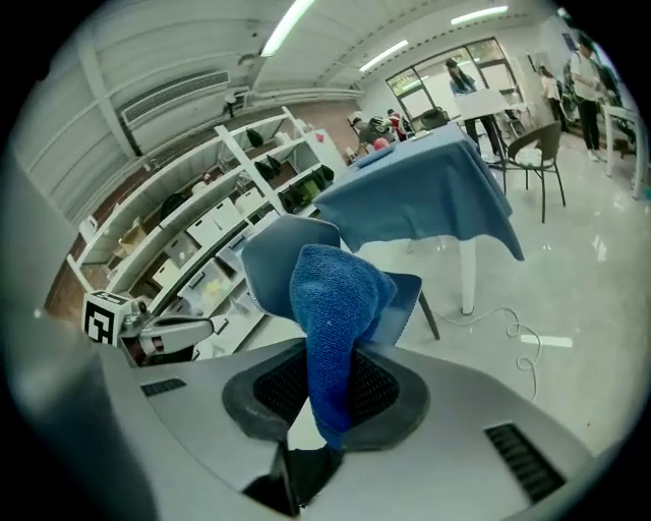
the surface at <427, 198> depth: 38.8 cm.
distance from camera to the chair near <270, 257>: 58.4 cm.
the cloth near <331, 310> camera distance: 8.7 cm.
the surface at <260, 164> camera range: 141.9 cm.
